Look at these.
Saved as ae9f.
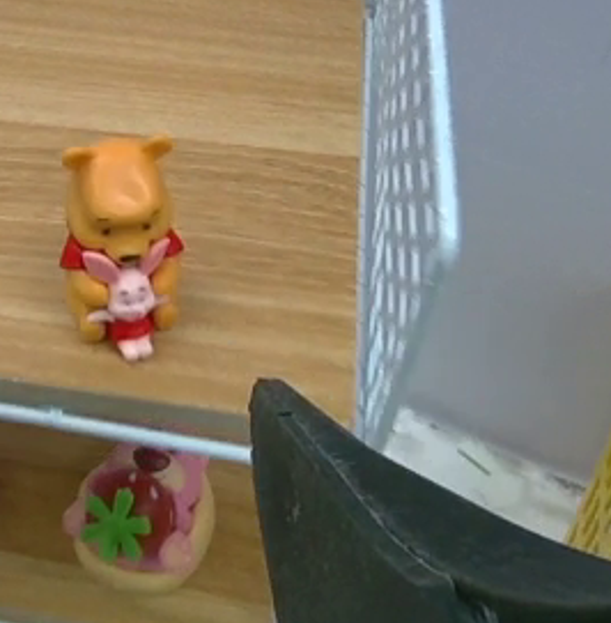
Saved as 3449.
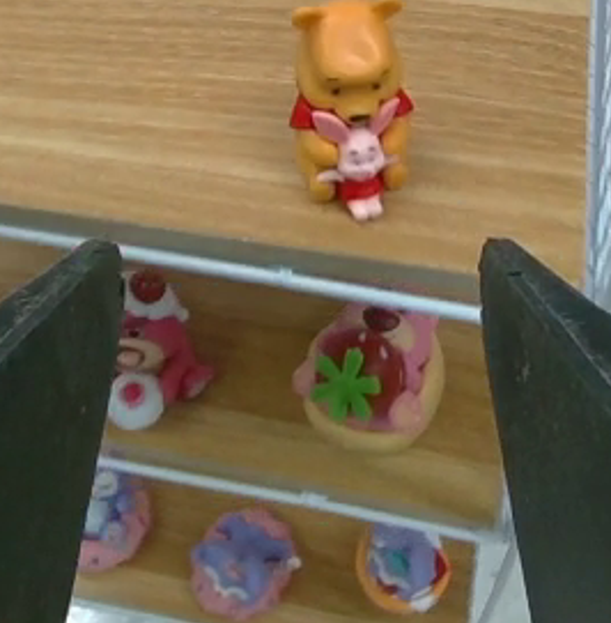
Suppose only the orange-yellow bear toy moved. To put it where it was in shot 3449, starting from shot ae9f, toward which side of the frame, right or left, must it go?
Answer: right
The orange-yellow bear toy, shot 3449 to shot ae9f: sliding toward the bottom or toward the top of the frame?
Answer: toward the bottom
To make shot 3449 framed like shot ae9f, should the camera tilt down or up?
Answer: up
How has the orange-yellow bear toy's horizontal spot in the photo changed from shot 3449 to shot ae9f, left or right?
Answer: left
